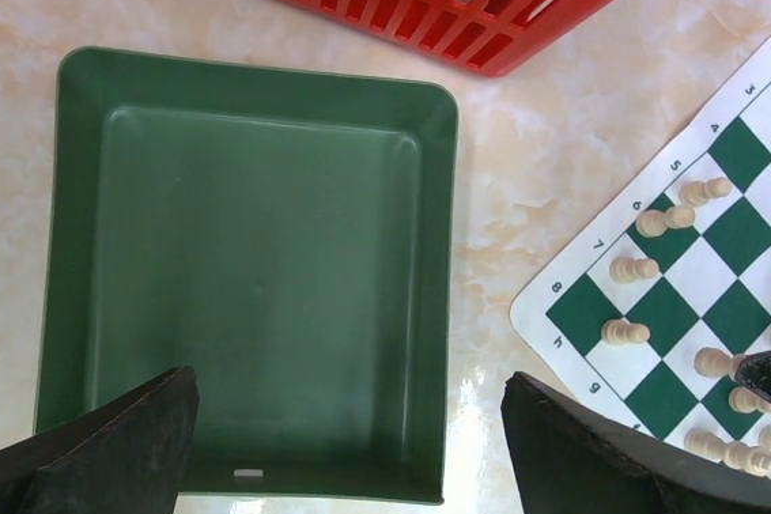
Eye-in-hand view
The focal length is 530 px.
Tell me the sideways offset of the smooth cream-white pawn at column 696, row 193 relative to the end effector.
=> Right by 8.4 inches.
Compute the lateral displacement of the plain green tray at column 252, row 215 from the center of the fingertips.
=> Left by 2.1 inches.
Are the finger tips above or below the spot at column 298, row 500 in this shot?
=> Above.
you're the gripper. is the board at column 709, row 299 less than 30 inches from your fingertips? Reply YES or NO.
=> YES.
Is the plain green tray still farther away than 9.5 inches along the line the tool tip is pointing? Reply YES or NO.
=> NO.
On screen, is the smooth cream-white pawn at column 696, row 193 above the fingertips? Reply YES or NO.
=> YES.
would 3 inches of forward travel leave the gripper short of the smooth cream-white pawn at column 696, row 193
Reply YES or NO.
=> YES.
